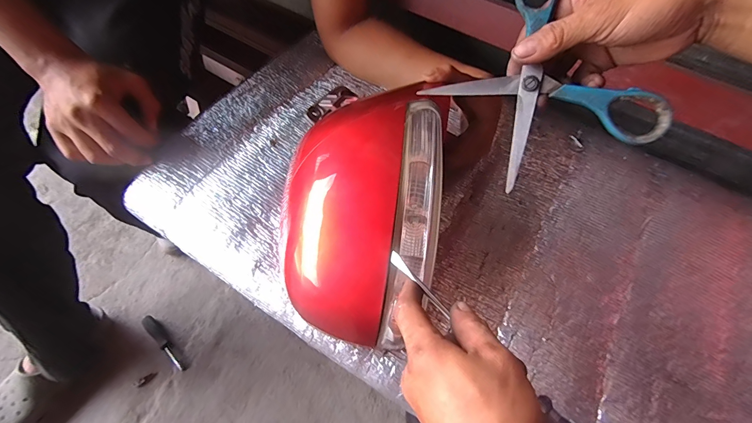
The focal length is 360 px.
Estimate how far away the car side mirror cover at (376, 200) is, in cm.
36.1
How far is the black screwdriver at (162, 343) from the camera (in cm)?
76.3
